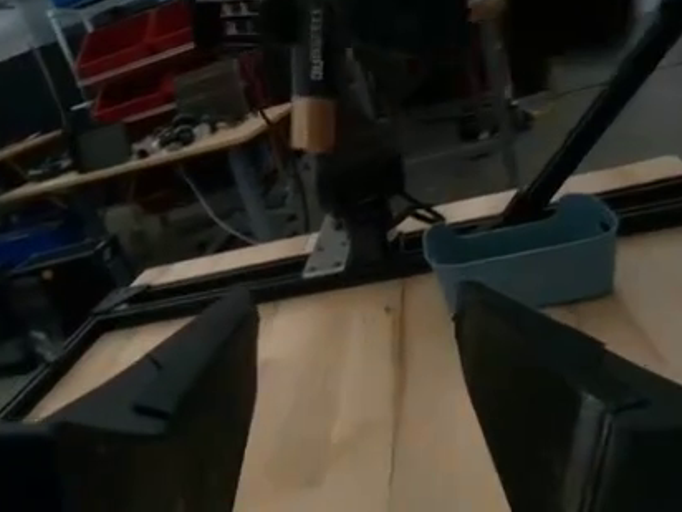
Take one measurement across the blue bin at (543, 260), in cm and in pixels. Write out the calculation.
Real size ≈ 14.0 cm
Edge pixels: (437, 275), (614, 240)
Size in the image = √((614 − 437)² + (275 − 240)²) = 180 px
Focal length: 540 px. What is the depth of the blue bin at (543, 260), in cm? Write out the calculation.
Distance = focal length × real size / size in the image = 540 × 14.0 / 180 = 42.0 cm
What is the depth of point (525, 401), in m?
0.078
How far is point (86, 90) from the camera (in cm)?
363.7
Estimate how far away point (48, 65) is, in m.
3.785
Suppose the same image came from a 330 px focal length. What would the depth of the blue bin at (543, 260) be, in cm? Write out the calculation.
Distance = focal length × real size / size in the image = 330 × 14.0 / 180 = 25.7 cm
